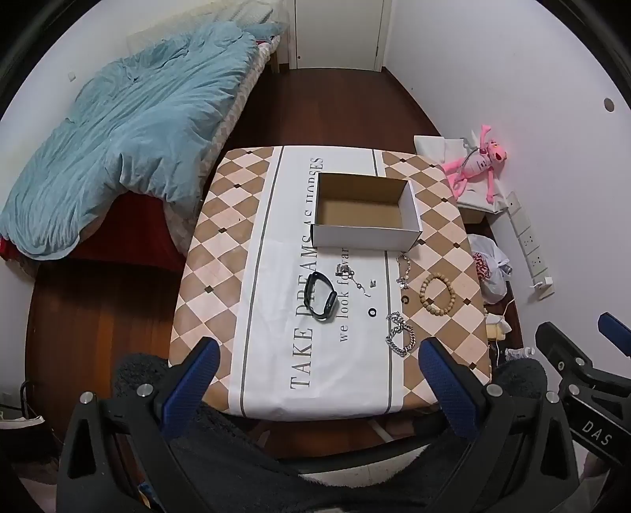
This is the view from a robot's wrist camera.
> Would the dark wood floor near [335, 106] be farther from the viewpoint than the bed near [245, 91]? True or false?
True
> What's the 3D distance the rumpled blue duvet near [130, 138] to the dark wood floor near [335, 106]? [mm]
Roughly 1487 mm in a straight line.
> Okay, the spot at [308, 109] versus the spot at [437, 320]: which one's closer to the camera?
the spot at [437, 320]
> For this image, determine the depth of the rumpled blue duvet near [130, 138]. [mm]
Its depth is about 360 mm.
